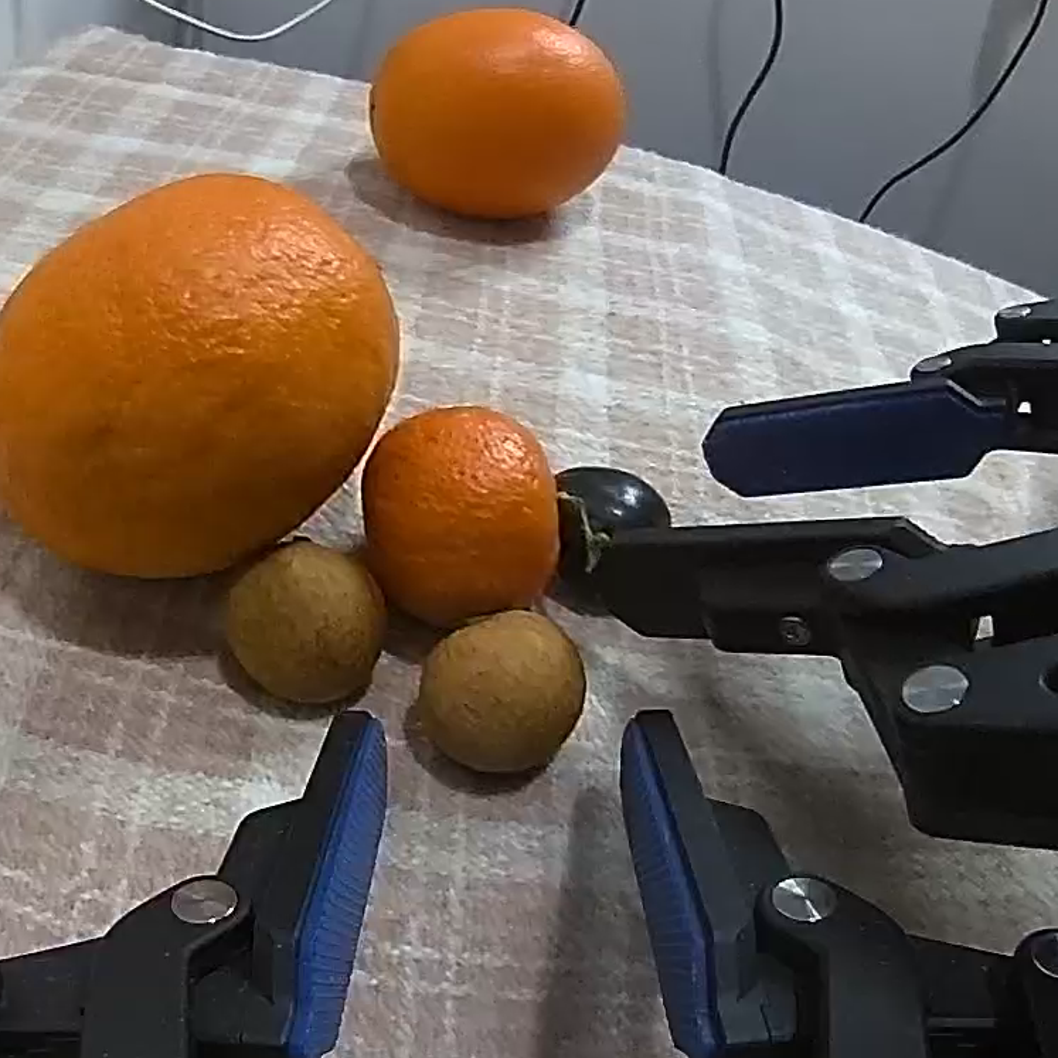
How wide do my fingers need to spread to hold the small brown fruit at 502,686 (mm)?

24 mm

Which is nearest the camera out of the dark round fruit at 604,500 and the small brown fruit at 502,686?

the small brown fruit

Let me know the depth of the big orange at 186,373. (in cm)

10.6 cm

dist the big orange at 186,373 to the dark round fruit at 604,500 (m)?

0.082 m

